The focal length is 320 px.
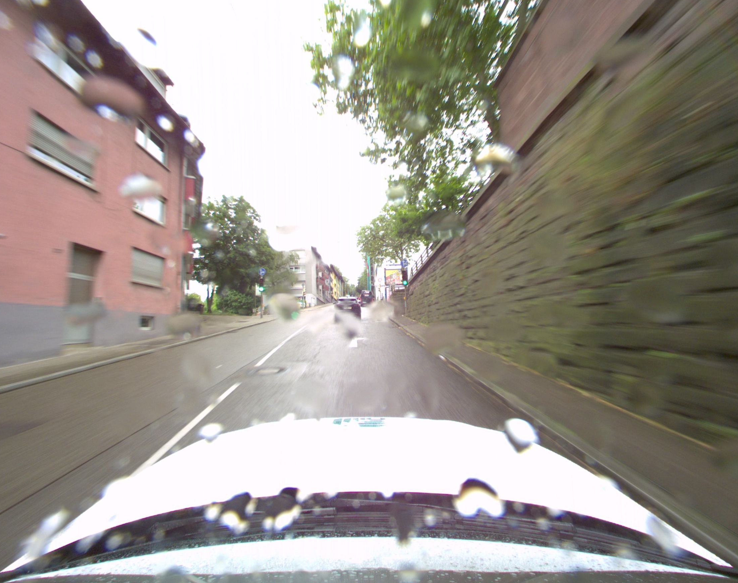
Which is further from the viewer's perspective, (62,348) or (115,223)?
(115,223)

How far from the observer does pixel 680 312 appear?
3.53 m

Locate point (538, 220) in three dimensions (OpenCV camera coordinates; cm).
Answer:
(346, -143, 683)

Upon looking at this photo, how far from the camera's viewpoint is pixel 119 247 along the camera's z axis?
451 inches

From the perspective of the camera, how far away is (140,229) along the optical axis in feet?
41.5

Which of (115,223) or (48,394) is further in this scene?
(115,223)

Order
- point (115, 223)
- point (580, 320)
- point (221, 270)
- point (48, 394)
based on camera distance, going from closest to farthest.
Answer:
point (580, 320)
point (48, 394)
point (115, 223)
point (221, 270)

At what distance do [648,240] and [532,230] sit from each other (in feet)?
9.68

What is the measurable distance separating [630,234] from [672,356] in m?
1.61

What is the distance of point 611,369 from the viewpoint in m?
4.29

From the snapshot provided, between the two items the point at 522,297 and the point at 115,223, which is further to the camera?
the point at 115,223

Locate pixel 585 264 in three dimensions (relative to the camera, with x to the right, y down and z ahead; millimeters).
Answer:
(3310, -402, 5149)

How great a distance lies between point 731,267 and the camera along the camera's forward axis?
10.4ft

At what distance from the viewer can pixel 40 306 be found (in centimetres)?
845

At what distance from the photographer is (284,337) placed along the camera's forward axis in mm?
12552

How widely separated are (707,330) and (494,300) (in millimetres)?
5025

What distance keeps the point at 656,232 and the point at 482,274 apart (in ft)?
18.1

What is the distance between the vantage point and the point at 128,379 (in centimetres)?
650

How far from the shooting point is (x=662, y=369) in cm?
364

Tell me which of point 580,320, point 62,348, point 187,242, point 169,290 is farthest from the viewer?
point 187,242

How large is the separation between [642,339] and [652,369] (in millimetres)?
360

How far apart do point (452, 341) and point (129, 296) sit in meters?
11.9

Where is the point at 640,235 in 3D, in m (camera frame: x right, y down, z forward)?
(3.39, -0.70, 4.22)
